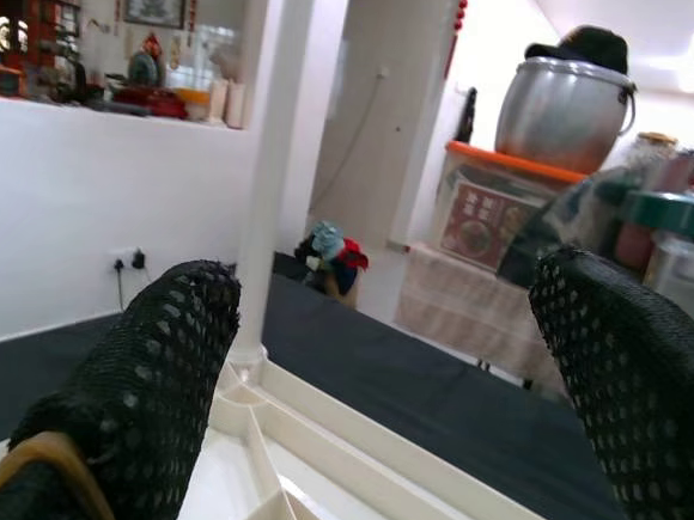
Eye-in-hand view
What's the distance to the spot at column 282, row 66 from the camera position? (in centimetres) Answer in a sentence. The distance between the lens and the spot at column 282, row 66 is 40.6 cm.
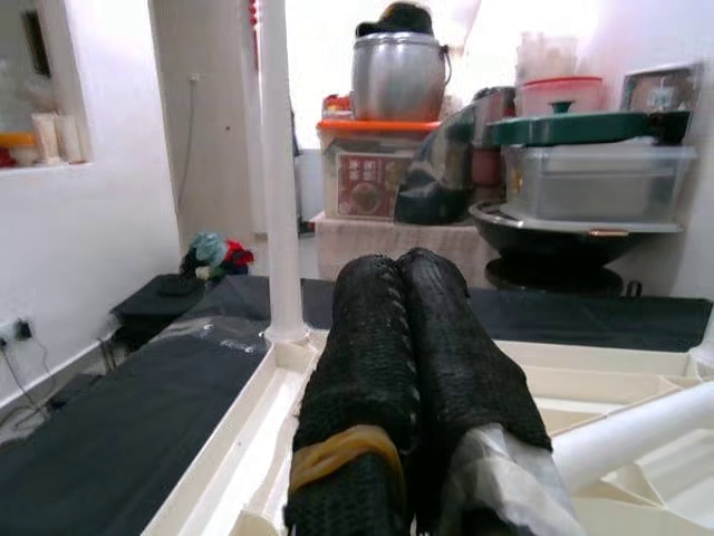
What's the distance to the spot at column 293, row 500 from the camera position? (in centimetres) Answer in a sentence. The distance between the lens and the spot at column 293, row 500 is 6.3 cm.
